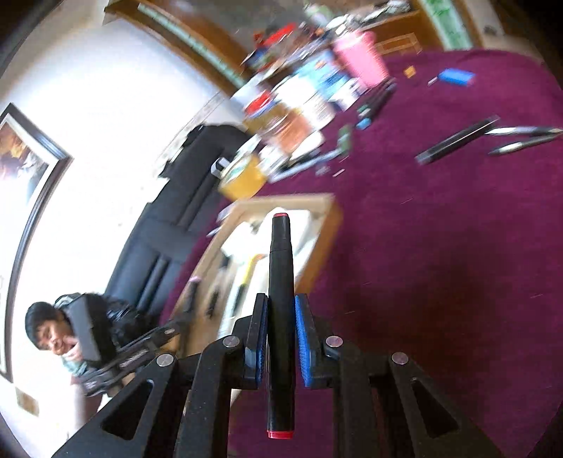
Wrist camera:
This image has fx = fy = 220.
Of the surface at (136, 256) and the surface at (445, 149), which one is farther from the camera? The surface at (136, 256) lies farther out.
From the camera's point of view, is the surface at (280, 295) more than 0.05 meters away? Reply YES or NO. YES
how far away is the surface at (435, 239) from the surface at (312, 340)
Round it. My estimate is 0.16 meters.
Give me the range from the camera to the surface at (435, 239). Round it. The depth is 0.16 meters.
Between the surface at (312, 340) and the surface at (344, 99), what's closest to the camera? The surface at (312, 340), I think.
